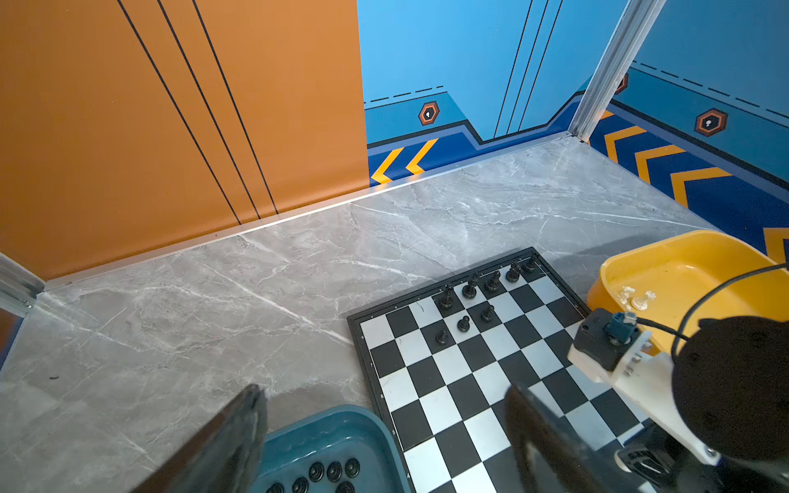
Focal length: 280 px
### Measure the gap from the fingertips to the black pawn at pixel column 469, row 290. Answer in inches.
The distance from the fingertips to the black pawn at pixel column 469, row 290 is 12.8 in.

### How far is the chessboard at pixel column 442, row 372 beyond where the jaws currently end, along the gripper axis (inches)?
In the pointing direction, the distance still to close between the jaws and the chessboard at pixel column 442, row 372 is 6.7 in.

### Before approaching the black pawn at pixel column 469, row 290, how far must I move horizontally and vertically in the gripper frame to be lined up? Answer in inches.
Aligning the claw with the black pawn at pixel column 469, row 290 in the tool frame takes 4.9 in to the right and 5.8 in down.

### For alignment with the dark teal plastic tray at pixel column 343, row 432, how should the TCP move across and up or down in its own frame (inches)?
The in-plane displacement from the gripper axis to the dark teal plastic tray at pixel column 343, row 432 amounts to 1.7 in to the left and 8.6 in down.

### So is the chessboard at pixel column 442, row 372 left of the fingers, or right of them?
For alignment with the chessboard at pixel column 442, row 372, the direction of travel is right.

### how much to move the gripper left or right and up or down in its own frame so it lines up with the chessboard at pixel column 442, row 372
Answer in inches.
The sideways and vertical offset from the gripper's axis to the chessboard at pixel column 442, row 372 is 2.8 in to the right and 7.6 in down.

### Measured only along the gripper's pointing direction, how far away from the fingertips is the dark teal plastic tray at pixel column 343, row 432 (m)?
Along the tool axis, the dark teal plastic tray at pixel column 343, row 432 sits beyond the tool tip by 0.120 m.

